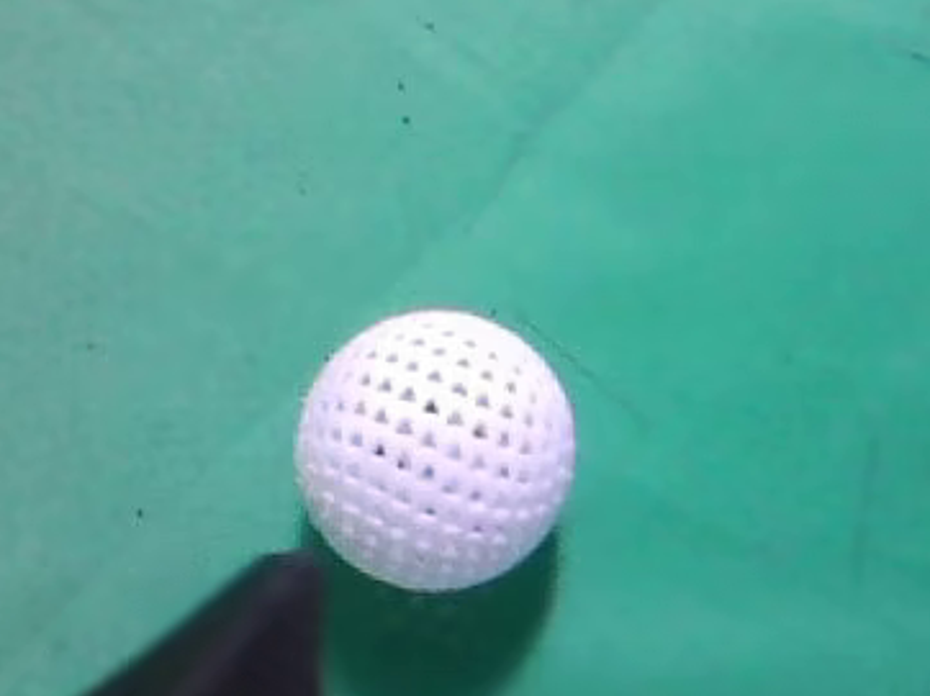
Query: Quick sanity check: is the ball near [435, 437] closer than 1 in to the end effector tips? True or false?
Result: false
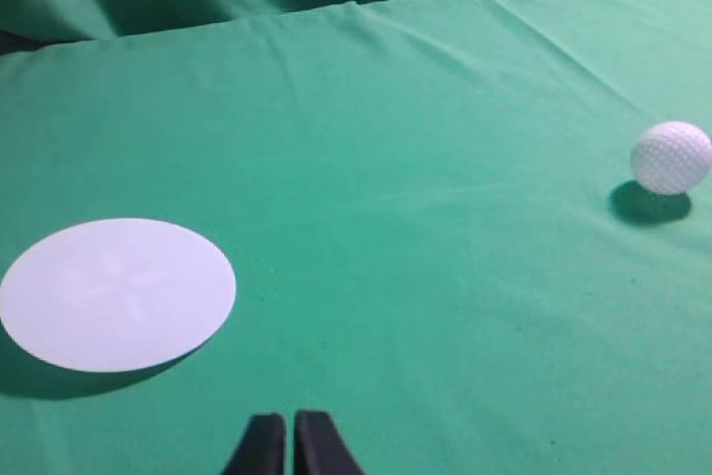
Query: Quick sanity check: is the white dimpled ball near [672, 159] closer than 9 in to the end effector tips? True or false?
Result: false
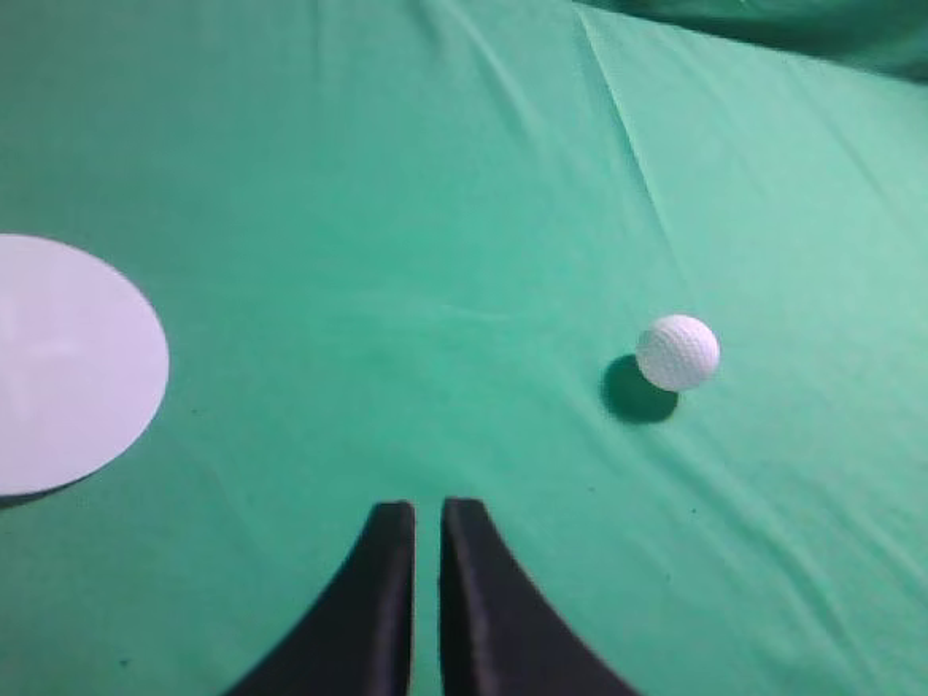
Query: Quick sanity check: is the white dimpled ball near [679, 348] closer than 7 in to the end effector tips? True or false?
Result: false
